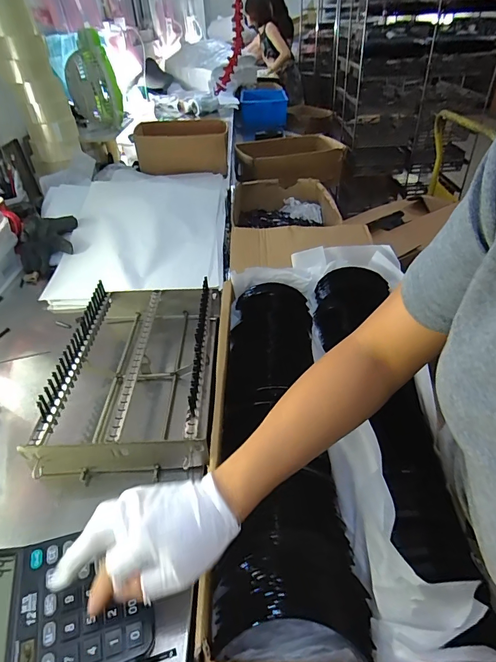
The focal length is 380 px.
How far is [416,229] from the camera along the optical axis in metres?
1.376

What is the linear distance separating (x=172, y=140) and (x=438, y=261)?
109.4 centimetres

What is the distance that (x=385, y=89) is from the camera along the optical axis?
2239 mm

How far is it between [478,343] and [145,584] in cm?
30.8

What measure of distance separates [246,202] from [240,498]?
109.0 centimetres

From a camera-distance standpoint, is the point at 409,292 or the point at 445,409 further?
the point at 409,292

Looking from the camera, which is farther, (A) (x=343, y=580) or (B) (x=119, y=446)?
(B) (x=119, y=446)

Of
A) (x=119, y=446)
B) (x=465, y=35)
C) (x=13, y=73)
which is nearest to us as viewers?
(x=119, y=446)

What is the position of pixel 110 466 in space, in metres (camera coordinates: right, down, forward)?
(-0.160, 0.158, 0.445)

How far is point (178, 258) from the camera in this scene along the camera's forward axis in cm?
82.6

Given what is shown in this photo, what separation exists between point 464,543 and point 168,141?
1201 millimetres

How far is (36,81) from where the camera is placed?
893 mm

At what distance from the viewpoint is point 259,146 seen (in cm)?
154.0

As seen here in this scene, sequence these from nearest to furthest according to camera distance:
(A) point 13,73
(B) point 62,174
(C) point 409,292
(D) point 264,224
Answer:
1. (C) point 409,292
2. (A) point 13,73
3. (B) point 62,174
4. (D) point 264,224

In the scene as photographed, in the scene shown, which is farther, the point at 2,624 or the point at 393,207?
the point at 393,207

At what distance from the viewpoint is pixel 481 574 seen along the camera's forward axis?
15.10 inches

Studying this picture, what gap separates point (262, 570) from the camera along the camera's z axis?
13.87 inches

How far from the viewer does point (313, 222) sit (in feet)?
3.884

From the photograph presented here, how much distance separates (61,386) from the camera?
19.15 inches

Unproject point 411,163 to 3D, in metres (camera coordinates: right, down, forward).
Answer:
(0.967, -0.993, 2.257)

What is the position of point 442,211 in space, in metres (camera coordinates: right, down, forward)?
(0.735, -0.449, 1.438)

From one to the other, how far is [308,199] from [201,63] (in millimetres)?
1790

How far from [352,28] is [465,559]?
248.1 centimetres
